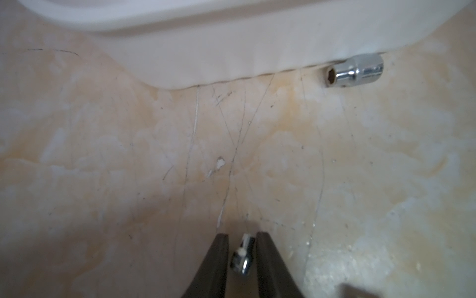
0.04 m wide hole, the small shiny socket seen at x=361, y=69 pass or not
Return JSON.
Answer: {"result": true}
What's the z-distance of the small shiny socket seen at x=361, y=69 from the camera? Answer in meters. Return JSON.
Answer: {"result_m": 0.10}
